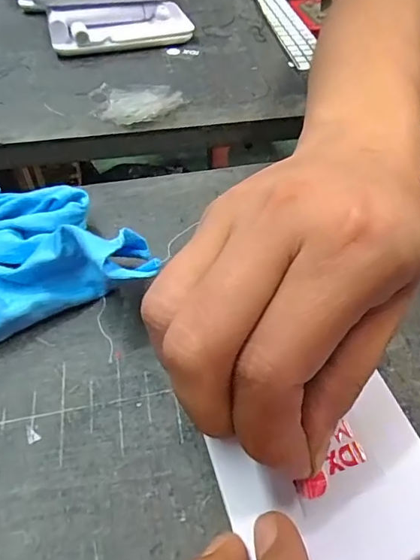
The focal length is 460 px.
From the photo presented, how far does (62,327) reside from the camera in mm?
194

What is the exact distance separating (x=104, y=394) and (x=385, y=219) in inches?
4.58

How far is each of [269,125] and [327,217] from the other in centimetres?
18.7

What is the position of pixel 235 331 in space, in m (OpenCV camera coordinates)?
(0.007, 0.013, 0.120)

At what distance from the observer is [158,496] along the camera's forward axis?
0.505ft

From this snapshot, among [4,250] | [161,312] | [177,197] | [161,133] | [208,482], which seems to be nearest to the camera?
[161,312]

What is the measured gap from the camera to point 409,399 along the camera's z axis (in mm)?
172

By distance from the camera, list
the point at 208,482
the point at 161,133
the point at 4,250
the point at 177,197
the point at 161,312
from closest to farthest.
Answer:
the point at 161,312
the point at 208,482
the point at 4,250
the point at 177,197
the point at 161,133

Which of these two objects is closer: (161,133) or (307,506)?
(307,506)

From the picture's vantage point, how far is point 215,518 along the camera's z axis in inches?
5.90

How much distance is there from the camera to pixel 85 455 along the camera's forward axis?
0.162 m

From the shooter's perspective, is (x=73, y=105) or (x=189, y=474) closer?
(x=189, y=474)

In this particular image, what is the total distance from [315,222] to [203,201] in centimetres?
12.3

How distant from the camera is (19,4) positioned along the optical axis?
40.2cm

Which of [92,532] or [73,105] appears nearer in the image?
[92,532]

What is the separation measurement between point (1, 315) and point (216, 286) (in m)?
0.100

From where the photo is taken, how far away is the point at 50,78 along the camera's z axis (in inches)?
12.75

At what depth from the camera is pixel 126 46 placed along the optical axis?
34.6 cm

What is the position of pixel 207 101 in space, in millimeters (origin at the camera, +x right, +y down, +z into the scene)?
(-1, -121, 302)

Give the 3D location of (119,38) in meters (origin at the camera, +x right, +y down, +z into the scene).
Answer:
(-0.070, -0.186, 0.342)

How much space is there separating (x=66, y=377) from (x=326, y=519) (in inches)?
3.98

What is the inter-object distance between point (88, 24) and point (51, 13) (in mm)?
27

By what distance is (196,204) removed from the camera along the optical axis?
23.9 cm
